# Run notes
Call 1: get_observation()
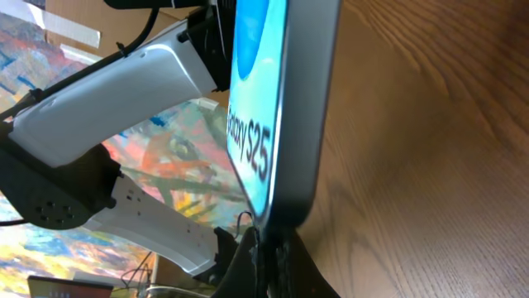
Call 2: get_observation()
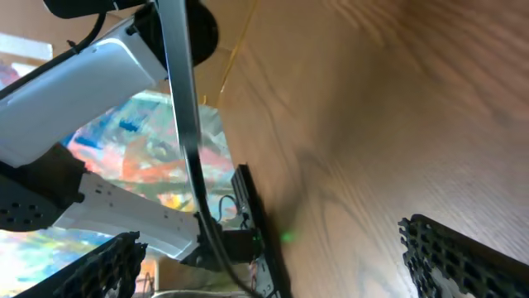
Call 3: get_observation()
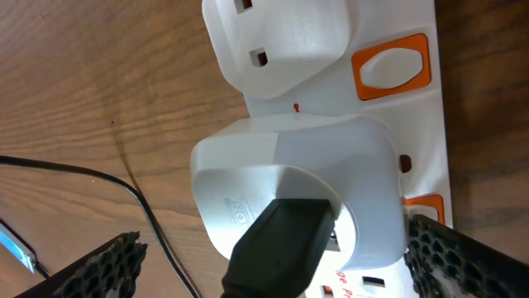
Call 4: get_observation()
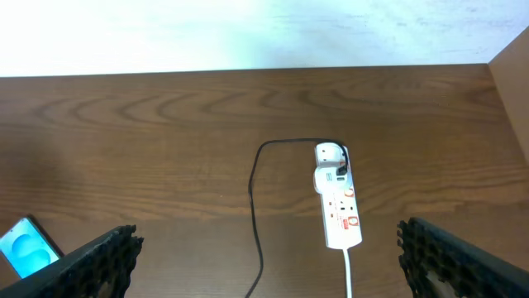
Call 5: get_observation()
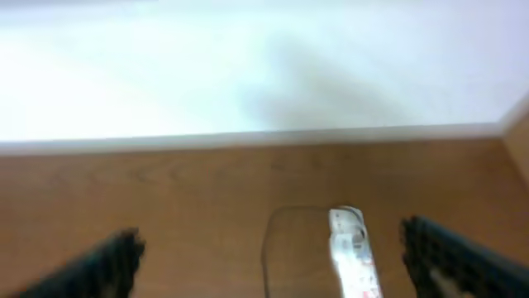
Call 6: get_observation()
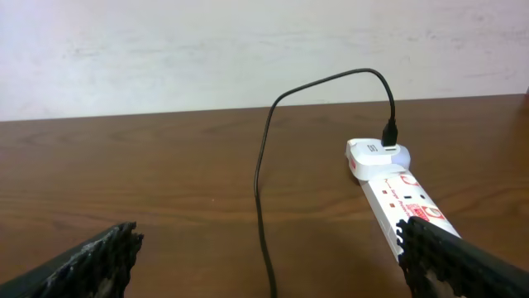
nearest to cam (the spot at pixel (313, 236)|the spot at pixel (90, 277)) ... the spot at pixel (90, 277)
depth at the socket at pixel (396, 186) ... 31.9 cm
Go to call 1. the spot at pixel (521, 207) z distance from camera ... 24.0 cm
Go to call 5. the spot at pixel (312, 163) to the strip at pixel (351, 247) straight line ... 22.0 cm
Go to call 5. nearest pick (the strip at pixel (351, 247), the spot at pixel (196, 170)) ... the strip at pixel (351, 247)
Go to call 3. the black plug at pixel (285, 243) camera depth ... 5.4 cm
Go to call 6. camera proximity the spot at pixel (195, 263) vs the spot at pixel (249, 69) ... the spot at pixel (195, 263)
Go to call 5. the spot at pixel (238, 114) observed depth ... 60.2 cm
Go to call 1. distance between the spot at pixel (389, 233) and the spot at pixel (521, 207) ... 13.8 cm
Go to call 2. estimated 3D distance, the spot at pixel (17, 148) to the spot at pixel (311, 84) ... 40.7 cm
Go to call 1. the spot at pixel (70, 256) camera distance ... 150.1 cm
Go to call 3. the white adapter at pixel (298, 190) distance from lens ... 6.9 cm
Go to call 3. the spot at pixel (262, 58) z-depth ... 9.4 cm
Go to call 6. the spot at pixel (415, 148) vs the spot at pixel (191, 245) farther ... the spot at pixel (415, 148)
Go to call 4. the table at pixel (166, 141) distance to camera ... 59.4 cm
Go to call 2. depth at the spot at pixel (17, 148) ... 25.7 cm
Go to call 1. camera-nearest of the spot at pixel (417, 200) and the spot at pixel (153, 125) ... the spot at pixel (417, 200)
